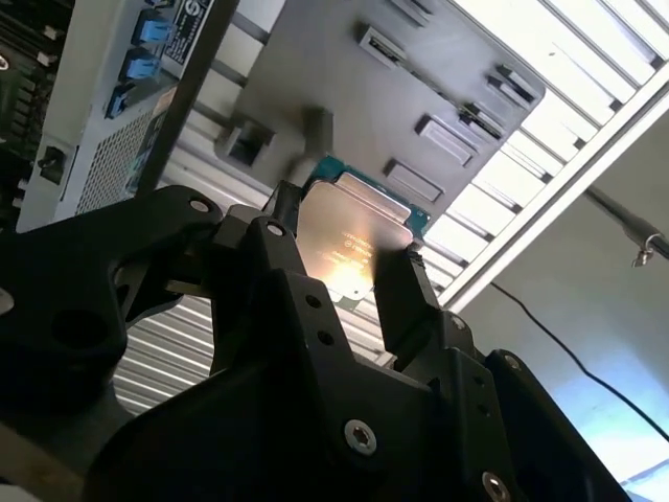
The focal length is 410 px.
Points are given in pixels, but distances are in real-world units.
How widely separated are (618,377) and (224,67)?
2127 mm

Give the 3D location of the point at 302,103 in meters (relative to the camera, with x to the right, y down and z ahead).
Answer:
(-0.027, -0.126, 0.352)

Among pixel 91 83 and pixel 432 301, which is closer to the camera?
pixel 432 301

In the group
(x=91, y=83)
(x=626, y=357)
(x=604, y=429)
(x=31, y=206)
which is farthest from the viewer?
(x=604, y=429)

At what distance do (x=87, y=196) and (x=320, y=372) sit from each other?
0.807 feet

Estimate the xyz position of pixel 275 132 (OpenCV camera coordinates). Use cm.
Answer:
(-5.1, -10.4, 36.4)

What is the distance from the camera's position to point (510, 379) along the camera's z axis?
106mm

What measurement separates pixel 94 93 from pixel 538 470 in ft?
0.720

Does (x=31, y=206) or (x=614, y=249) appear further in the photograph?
(x=614, y=249)

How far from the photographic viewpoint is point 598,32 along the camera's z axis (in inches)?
13.07

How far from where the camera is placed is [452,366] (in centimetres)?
9.3

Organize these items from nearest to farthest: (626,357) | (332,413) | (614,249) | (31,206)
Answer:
(332,413), (31,206), (614,249), (626,357)

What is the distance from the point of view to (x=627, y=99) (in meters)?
0.360

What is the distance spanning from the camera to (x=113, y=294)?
7.0 centimetres

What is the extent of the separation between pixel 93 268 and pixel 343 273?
91 mm

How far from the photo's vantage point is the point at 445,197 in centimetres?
39.9

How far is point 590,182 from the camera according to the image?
0.399 metres

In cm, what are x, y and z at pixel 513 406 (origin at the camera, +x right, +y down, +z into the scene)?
(4.5, 3.9, 10.2)

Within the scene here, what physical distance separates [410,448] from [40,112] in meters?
0.395

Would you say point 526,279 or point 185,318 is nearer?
point 185,318

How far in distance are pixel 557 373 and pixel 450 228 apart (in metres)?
1.713

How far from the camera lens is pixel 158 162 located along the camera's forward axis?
36.5 centimetres

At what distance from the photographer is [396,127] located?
36.3cm
